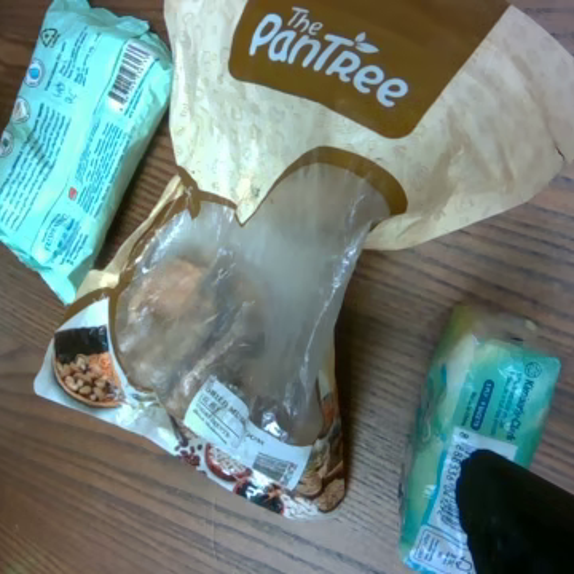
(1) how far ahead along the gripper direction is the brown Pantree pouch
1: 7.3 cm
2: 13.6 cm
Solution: 1: 7.3 cm
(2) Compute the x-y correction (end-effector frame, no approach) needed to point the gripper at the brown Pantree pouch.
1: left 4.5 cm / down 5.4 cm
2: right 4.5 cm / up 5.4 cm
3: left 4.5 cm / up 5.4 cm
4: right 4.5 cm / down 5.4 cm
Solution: 2: right 4.5 cm / up 5.4 cm
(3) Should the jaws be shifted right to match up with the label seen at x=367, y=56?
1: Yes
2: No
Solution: 1: Yes
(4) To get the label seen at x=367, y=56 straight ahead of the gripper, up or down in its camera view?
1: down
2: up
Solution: 2: up
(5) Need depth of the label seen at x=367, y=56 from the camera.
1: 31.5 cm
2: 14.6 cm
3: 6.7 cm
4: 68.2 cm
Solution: 2: 14.6 cm
